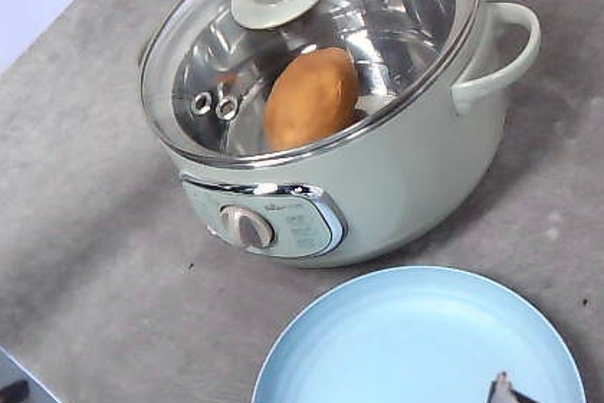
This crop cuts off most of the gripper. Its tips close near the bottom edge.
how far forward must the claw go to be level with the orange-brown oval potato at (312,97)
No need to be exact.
35 cm

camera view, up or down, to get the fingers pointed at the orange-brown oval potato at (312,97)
up

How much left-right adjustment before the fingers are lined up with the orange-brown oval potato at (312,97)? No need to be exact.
right: 4 cm

